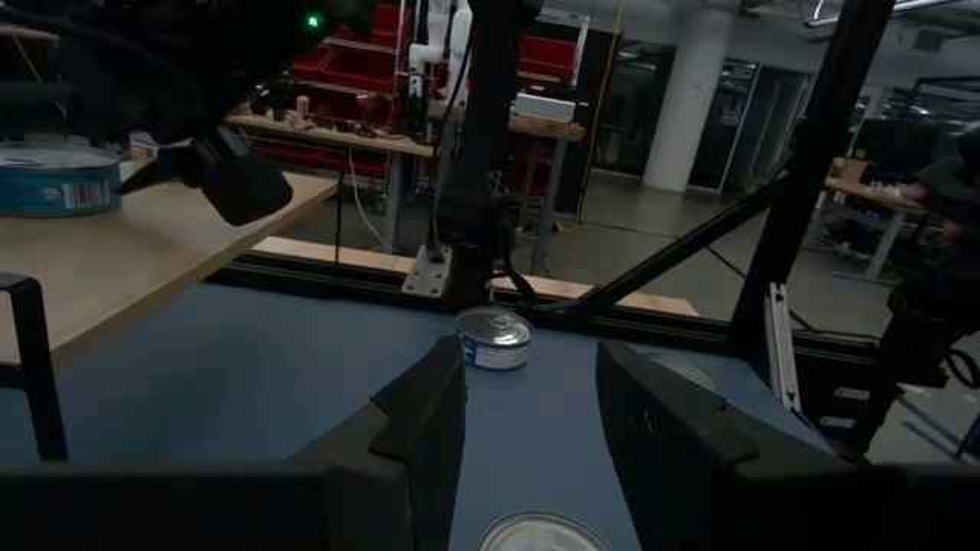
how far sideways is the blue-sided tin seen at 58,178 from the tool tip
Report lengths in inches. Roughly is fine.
Left: 11 in.
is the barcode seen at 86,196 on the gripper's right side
No.
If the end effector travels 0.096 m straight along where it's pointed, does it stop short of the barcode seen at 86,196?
Yes.
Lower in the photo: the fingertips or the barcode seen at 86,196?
The fingertips.
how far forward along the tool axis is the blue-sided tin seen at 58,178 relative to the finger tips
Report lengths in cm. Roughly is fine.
Roughly 22 cm.
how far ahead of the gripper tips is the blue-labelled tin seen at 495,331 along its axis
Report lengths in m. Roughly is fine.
Roughly 0.38 m.
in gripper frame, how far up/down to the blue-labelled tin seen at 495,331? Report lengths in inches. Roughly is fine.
Down: 7 in.
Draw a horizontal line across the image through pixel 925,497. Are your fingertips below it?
No.
